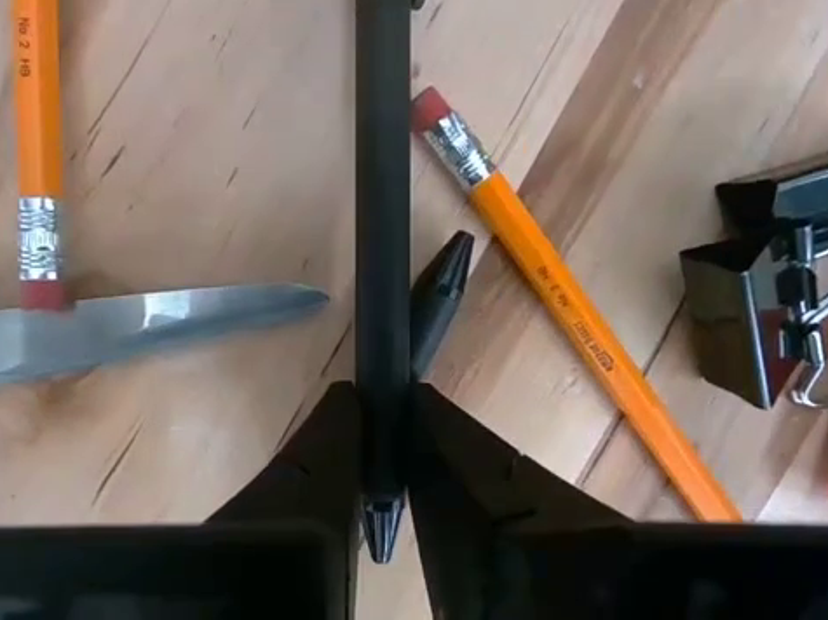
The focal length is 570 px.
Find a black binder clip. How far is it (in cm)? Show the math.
Pixel: (802, 209)
Opposite edges: (780, 168), (780, 389)
Size in the image = 389 − 168 = 221 px
True size ≈ 4.4 cm
Distance from the camera = focal length × true size / size in the image = 570 × 4.4 / 221 = 11.3 cm
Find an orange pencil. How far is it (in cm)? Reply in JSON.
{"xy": [39, 175], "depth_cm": 10.1}
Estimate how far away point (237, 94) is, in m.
0.113
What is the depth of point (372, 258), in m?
0.100
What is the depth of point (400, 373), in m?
0.102
